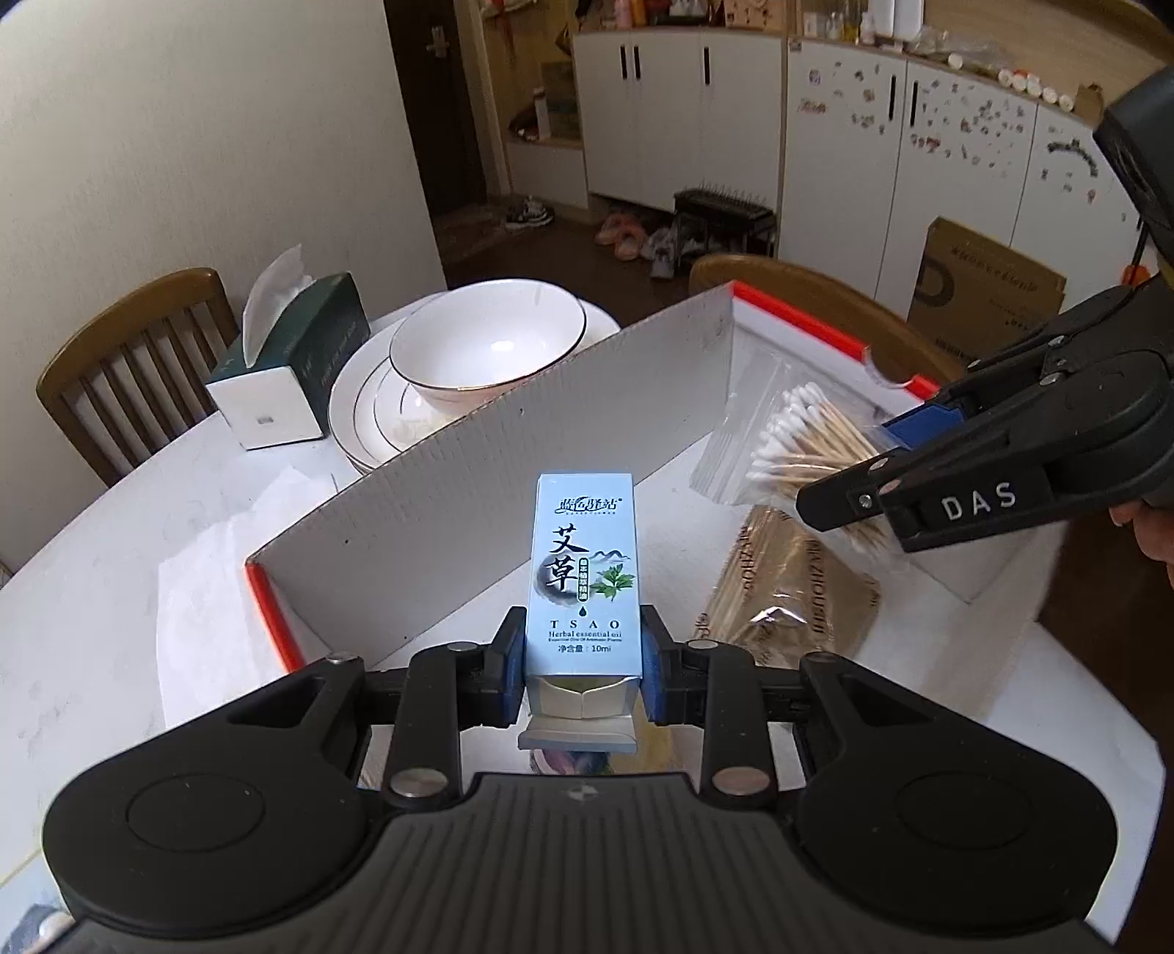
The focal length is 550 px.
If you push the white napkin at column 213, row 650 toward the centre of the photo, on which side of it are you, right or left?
left

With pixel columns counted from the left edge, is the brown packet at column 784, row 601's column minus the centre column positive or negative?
positive

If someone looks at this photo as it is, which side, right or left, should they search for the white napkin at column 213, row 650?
left

